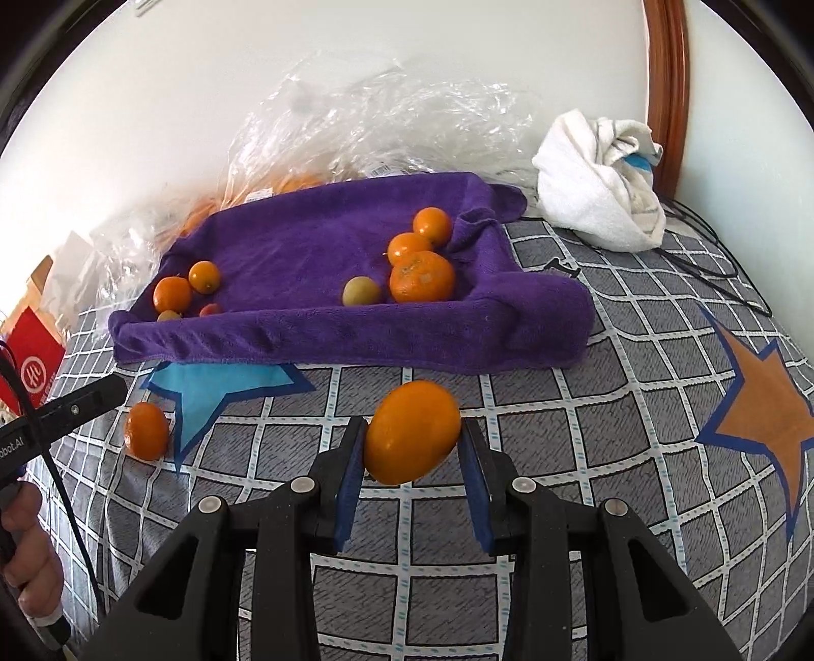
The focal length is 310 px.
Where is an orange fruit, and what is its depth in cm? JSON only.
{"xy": [412, 433], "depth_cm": 10.1}
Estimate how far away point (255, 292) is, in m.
0.244
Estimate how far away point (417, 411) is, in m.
0.104
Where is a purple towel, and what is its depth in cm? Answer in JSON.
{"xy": [306, 243], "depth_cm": 28.4}
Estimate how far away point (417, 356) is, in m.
0.172
